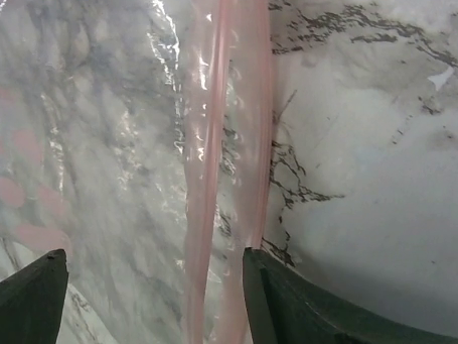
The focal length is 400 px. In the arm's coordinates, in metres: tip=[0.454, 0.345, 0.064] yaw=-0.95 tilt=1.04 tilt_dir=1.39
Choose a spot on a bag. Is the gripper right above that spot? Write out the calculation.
Bag: at (90, 107)
Spot straight below the gripper: (232, 236)
Error right in the image ≈ -0.119 m
Error up in the image ≈ 0.062 m
Image right, in the arm's axes = (cos(yaw), sin(yaw)) = (cos(-0.95), sin(-0.95)) = (0.582, -0.813)
Image up, in the arm's axes = (-sin(yaw), cos(yaw)) = (0.813, 0.582)
Move = error right * image right + error up * image up = -0.119 * (0.582, -0.813) + 0.062 * (0.813, 0.582) = (-0.019, 0.133) m
Target = tip + move = (0.454, 0.345) + (-0.019, 0.133) = (0.435, 0.478) m
Distance to move = sqrt((-0.019)^2 + 0.133^2) = 0.134 m
Lined up (within 0.02 m)? 0.134 >= 0.02, so no
